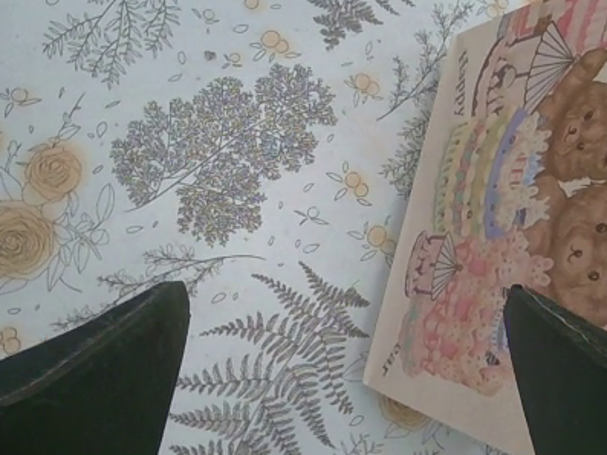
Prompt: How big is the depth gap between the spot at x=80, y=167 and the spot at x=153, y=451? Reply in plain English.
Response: The spot at x=80, y=167 is farther by 0.201 metres.

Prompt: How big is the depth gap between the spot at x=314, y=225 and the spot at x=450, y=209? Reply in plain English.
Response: The spot at x=314, y=225 is farther by 0.060 metres.

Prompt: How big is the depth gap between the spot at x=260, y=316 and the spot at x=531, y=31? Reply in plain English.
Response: The spot at x=260, y=316 is farther by 0.074 metres.

